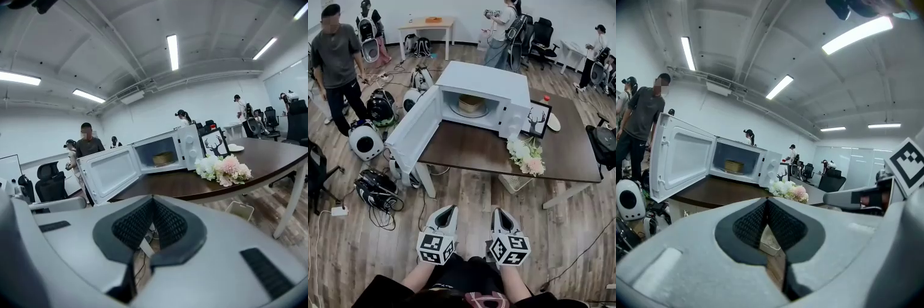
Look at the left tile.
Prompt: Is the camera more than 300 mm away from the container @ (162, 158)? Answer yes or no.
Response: Yes

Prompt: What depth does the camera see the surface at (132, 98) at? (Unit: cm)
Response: ~356 cm

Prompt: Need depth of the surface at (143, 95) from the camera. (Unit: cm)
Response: ~377 cm

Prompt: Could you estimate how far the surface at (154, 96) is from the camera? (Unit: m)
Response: ~3.66 m

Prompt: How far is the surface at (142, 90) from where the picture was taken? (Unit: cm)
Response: ~321 cm

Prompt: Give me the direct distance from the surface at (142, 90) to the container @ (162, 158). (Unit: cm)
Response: ~363 cm

